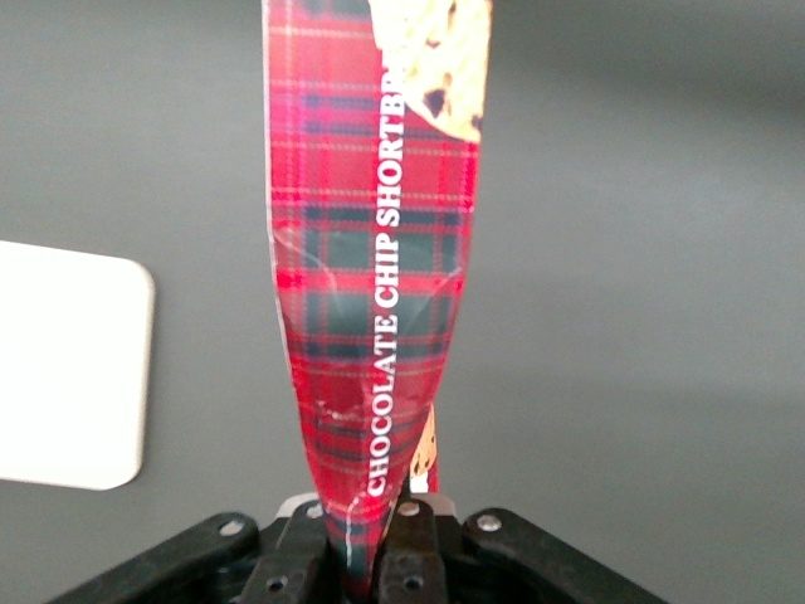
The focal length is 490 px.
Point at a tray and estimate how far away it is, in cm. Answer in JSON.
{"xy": [76, 365], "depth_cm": 50.3}
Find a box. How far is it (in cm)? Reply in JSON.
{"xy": [377, 291], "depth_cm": 9.6}
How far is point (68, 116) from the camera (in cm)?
47.3
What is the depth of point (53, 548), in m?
0.534
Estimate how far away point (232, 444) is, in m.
0.521
